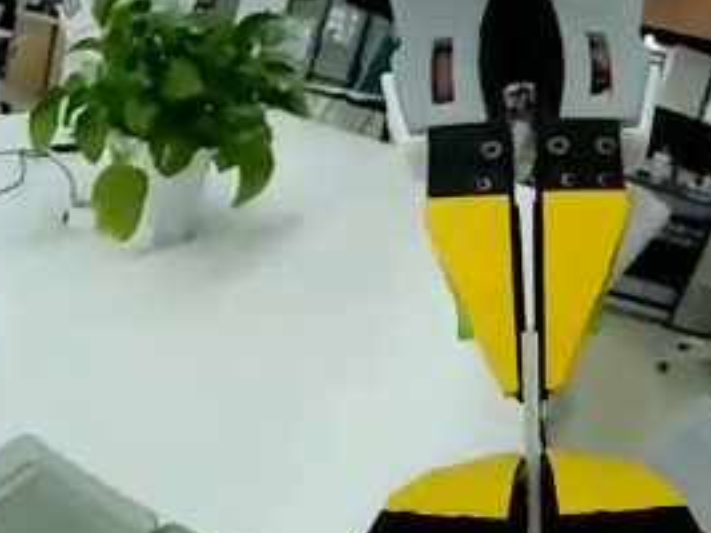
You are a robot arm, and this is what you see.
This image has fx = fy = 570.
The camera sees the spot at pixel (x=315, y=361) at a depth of 52.4 cm.
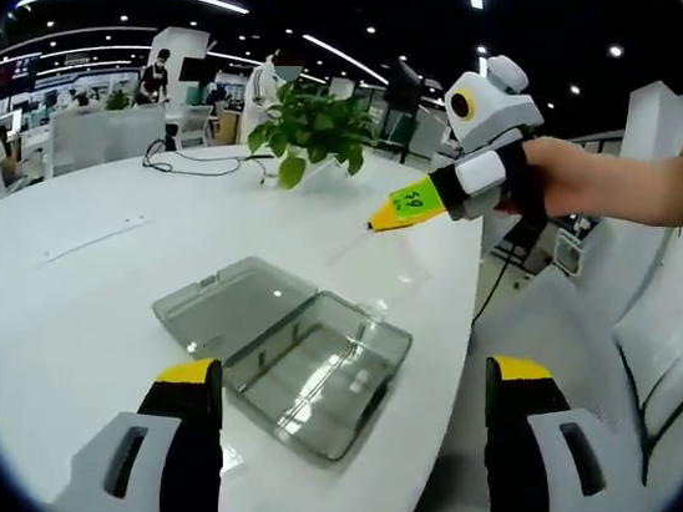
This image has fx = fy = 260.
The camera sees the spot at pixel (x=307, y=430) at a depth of 18.9 cm.
